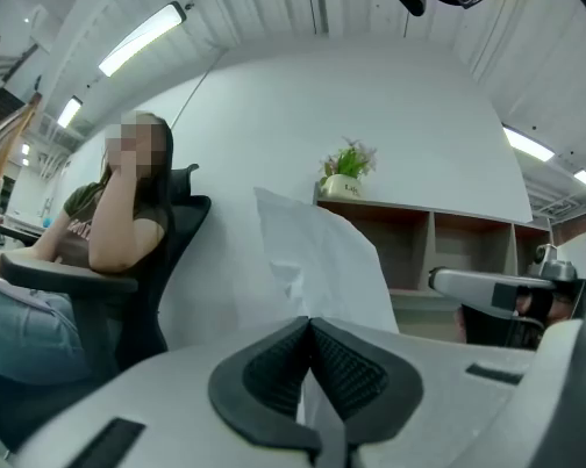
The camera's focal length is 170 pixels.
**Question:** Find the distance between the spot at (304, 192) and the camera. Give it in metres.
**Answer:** 0.623m

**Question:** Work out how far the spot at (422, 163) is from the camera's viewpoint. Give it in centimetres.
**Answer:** 54.5cm

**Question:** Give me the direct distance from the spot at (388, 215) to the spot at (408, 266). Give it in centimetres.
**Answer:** 17.9cm

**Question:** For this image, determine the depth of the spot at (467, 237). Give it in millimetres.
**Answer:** 443mm

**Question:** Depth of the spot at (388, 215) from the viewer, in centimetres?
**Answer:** 45.5cm

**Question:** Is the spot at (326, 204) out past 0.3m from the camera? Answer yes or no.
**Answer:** yes

